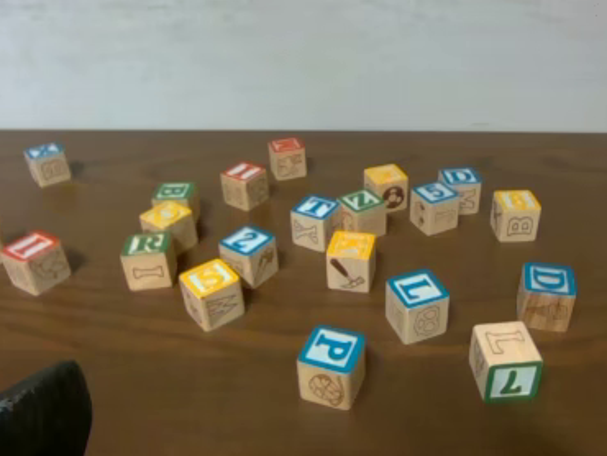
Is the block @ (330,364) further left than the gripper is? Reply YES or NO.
YES

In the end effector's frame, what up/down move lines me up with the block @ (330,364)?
11.8 centimetres down

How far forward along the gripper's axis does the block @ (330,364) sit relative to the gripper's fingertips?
15.0 centimetres

